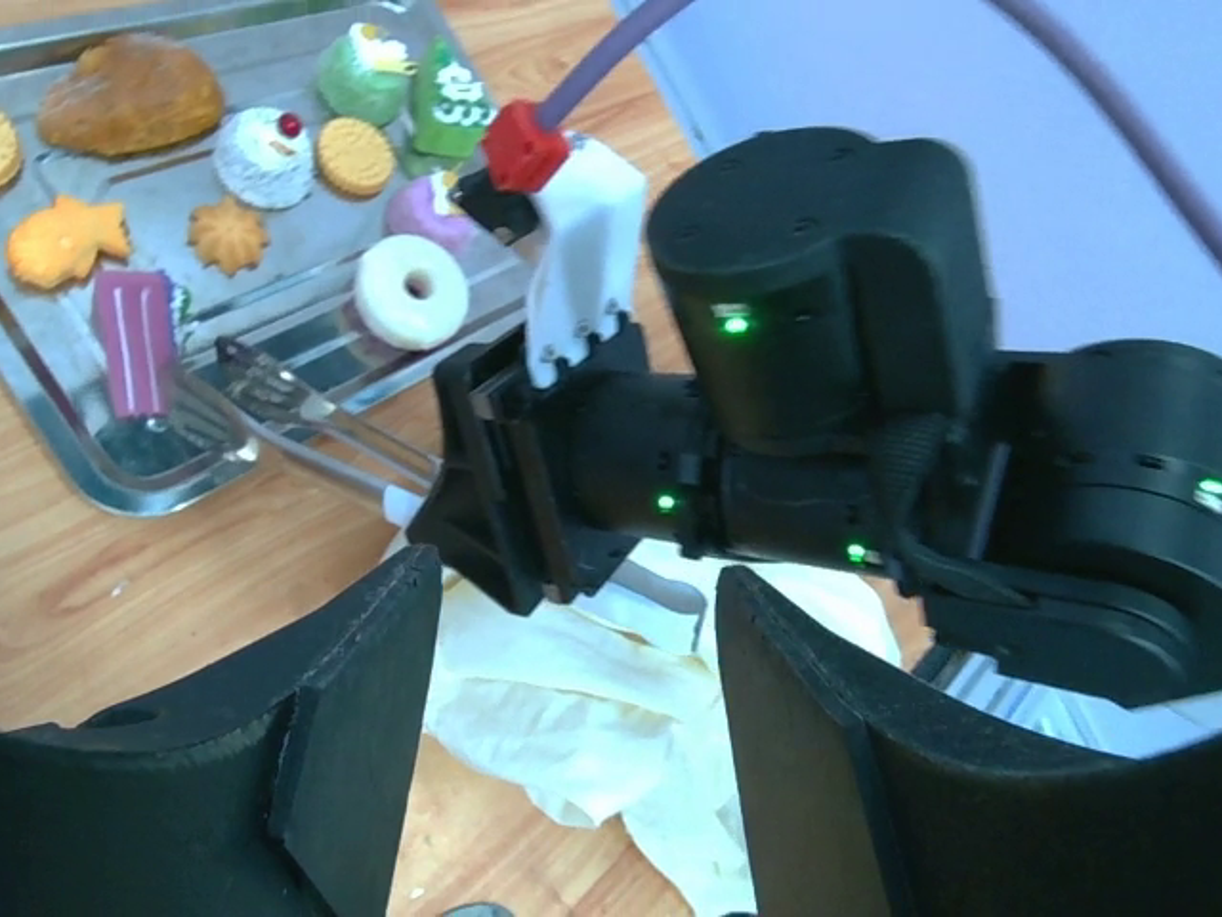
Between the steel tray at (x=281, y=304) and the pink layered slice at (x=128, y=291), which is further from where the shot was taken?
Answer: That would be the steel tray.
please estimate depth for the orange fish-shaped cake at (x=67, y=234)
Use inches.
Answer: Approximately 16.0 inches.
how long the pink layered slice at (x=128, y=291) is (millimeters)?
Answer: About 71 millimeters, I think.
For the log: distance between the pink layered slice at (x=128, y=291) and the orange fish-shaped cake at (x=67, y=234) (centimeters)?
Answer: roughly 5.5 centimeters
